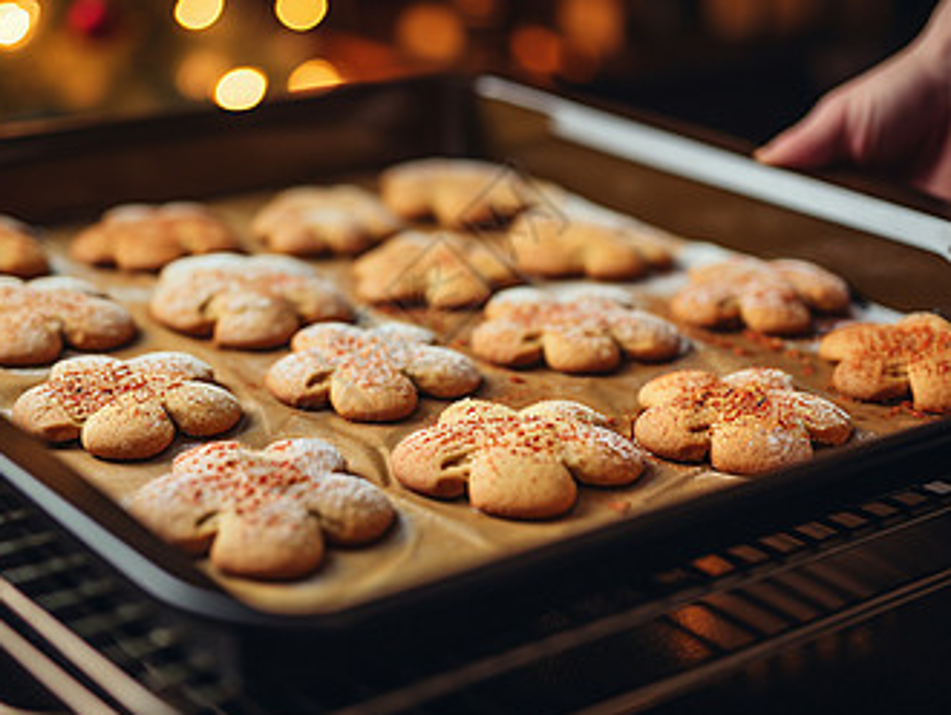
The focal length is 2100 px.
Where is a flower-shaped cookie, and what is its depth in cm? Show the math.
Position in the image: (263, 505)
Opposite edges: (128, 503), (393, 508)
Span in pixels = sqrt((393 - 128)^2 + (508 - 503)^2) = 265 px
Actual span: about 7.5 cm
Distance from the camera = focal length * actual span / span in pixels = 2100 * 7.5 / 265 = 59.4 cm
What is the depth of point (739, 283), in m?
0.76
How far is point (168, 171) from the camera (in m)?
0.86
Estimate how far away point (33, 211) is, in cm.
83.8
